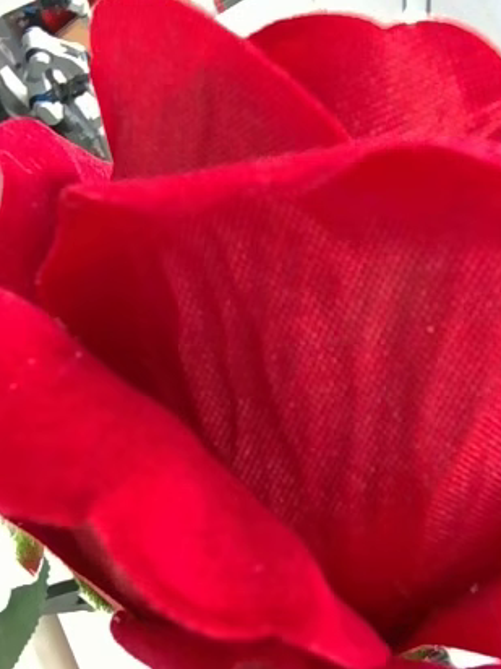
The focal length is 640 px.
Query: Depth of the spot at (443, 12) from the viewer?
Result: It's roughly 423.7 cm from the lens.
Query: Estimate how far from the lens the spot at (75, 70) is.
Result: 386.0 cm.
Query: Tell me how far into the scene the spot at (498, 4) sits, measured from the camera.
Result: It's 364.9 cm away.
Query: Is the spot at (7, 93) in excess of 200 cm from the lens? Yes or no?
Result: yes
